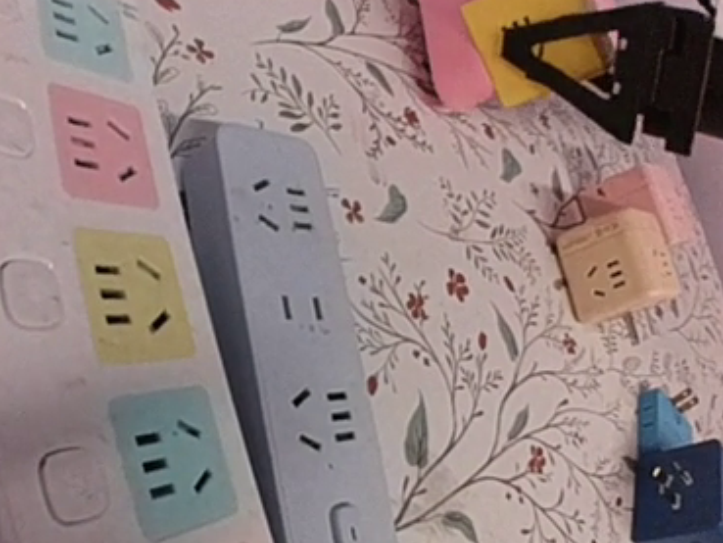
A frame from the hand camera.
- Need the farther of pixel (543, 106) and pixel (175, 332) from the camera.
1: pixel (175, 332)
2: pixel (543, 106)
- 2
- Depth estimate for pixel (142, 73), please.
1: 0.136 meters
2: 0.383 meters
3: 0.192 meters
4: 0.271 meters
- 3
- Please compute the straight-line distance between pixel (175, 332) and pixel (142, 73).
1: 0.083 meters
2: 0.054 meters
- 1
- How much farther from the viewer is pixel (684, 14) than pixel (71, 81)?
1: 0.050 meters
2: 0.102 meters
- 2
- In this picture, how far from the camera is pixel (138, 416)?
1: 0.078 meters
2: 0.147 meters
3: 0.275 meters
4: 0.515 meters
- 2
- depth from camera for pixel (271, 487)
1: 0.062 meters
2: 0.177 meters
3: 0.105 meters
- 2
